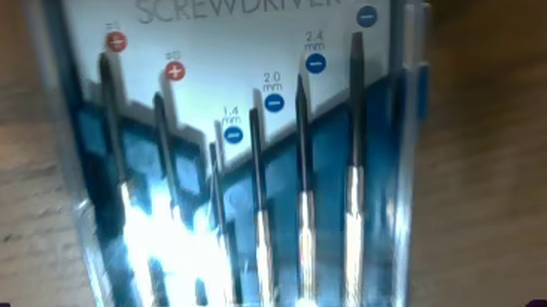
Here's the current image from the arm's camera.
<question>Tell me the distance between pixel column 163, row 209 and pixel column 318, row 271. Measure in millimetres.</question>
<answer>40 mm</answer>
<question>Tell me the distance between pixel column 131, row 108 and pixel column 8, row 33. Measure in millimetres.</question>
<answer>31 mm</answer>
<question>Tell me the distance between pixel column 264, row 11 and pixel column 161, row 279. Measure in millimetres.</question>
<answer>66 mm</answer>
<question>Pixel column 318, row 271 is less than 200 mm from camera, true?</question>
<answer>yes</answer>
